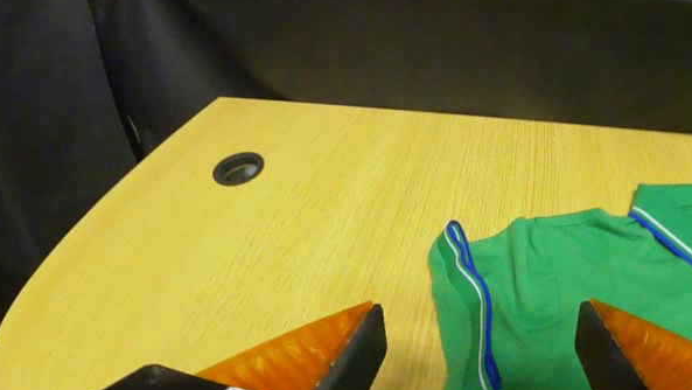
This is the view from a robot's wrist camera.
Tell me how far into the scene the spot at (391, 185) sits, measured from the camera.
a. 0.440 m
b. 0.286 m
b
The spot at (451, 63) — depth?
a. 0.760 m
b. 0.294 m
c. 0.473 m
b
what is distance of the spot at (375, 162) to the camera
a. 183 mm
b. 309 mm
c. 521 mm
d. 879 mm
b
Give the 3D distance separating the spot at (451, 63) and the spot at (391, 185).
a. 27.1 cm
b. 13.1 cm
b
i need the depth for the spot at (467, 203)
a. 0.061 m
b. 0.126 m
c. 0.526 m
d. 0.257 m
d
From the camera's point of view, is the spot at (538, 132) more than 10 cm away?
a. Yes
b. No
a
